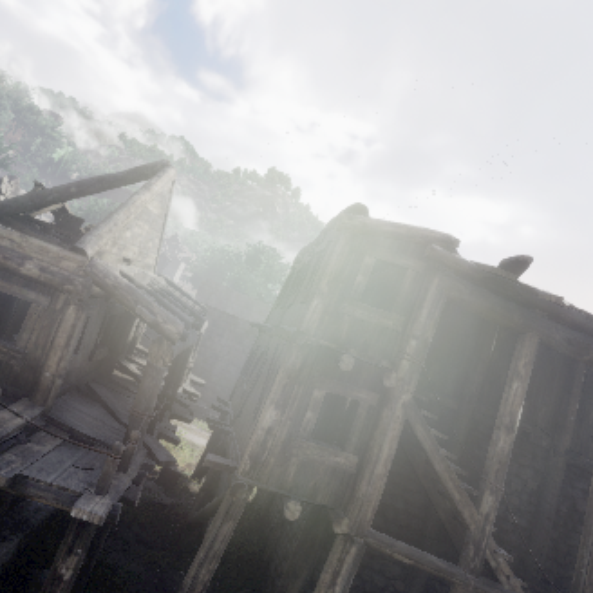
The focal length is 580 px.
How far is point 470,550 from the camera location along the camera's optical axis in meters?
11.7

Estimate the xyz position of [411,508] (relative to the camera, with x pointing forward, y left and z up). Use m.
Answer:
(13.84, -2.61, -4.66)

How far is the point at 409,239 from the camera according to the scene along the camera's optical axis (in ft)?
39.6

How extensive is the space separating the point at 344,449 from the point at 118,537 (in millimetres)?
6865

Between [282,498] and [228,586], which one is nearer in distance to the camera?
[282,498]

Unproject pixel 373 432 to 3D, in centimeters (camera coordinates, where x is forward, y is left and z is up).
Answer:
(1170, -151, -256)

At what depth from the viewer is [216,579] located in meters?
15.3

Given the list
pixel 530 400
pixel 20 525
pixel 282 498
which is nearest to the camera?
pixel 282 498

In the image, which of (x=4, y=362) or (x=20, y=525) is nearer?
(x=4, y=362)

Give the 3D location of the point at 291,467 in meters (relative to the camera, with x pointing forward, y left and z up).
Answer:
(11.51, 0.07, -3.12)

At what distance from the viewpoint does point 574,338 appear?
1220cm

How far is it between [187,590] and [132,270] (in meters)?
8.00

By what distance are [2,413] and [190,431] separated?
1548 centimetres

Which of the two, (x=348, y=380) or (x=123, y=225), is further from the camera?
(x=123, y=225)

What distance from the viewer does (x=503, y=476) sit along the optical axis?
11.9 metres

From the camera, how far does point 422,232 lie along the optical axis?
12082mm

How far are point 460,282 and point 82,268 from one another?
25.8ft

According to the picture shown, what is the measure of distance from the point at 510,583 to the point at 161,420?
8.63m

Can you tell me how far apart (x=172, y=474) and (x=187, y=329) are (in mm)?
5881

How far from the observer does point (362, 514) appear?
449 inches

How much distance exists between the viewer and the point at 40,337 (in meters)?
12.1

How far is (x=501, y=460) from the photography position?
11.8 metres

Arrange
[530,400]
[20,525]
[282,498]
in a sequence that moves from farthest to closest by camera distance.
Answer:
[530,400]
[20,525]
[282,498]
